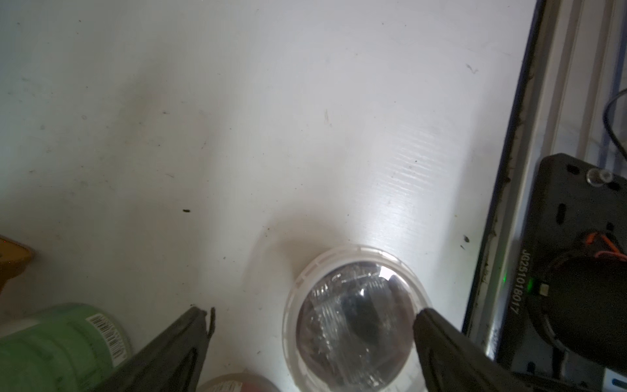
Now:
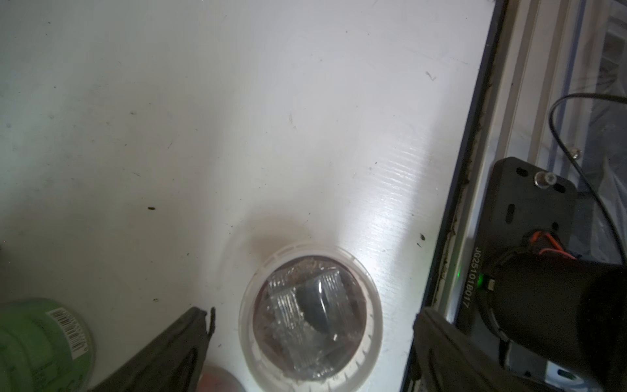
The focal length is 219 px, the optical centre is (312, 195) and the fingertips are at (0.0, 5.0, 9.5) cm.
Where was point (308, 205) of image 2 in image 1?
[347, 207]
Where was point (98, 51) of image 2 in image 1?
[128, 49]
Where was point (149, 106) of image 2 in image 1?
[181, 105]
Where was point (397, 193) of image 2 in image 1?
[439, 193]
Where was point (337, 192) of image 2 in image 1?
[376, 193]
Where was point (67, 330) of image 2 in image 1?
[107, 337]
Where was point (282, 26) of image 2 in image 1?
[314, 21]
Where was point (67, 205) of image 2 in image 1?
[102, 208]
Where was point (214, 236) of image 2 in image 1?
[251, 239]
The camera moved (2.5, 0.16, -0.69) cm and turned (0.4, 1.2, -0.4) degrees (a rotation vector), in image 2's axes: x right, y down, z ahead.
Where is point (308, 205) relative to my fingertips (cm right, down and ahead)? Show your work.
In image 1: (347, 207)
Lens distortion: small
Without the rotation = (347, 207) rotated by (-0.4, -1.2, 0.4) degrees = (342, 209)
Parallax in x = 342 - 308 = 34 px
Pixels from centre = 342 - 312 = 30 px
Depth = (focal length * move right - pixels from centre * move ahead) / parallax = (219 * 2.5 - 30 * (-0.69)) / 34 = (547.5 - (-20.7)) / 34 = 568.2 / 34 = 16.7 cm
Right of the camera = (x - centre x) * depth / focal length = (308 - 312) * 16.7 / 219 = -0.3 cm
Down from the camera = (y - centre y) * depth / focal length = (205 - 195) * 16.7 / 219 = 0.8 cm
Offset = (right, down, depth) - fingertips = (-0.3, 0.8, 16.7) - (0.0, 5.0, 9.5) = (-0.3, -4.2, 7.2) cm
Between the fingers? no
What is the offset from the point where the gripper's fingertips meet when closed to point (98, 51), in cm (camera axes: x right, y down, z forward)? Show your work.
In image 1: (128, 49)
Lens distortion: small
Without the rotation = (128, 49) rotated by (-0.4, -1.2, 0.4) degrees = (122, 47)
Parallax in x = 122 - 98 = 24 px
Pixels from centre = 122 - 312 = -190 px
Depth = (focal length * move right - pixels from centre * move ahead) / parallax = (219 * 2.5 - (-190) * (-0.69)) / 24 = (547.5 - 131.1) / 24 = 416.4 / 24 = 17.3 cm
Right of the camera ≈ -17.0 cm
Down from the camera ≈ -10.6 cm
Offset = (right, down, depth) - fingertips = (-17.0, -10.6, 17.3) - (0.0, 5.0, 9.5) = (-17.0, -15.6, 7.8) cm
Between the fingers? no
